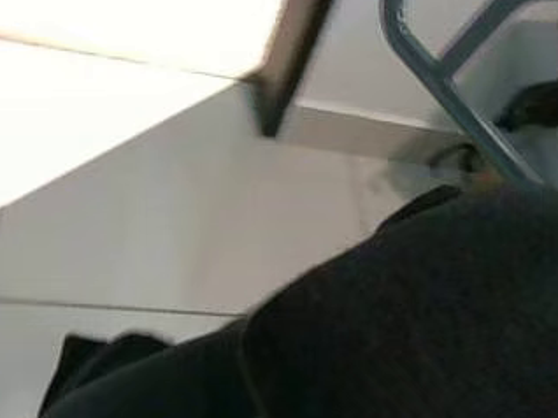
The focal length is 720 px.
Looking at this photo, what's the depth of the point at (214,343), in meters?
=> 0.177 m
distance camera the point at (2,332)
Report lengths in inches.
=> 37.0 in
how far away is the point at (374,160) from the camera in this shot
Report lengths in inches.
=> 53.2 in
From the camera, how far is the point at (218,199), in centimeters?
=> 116.1 cm
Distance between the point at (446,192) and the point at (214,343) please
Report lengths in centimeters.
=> 8.5 cm
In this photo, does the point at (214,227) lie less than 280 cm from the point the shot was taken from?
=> yes
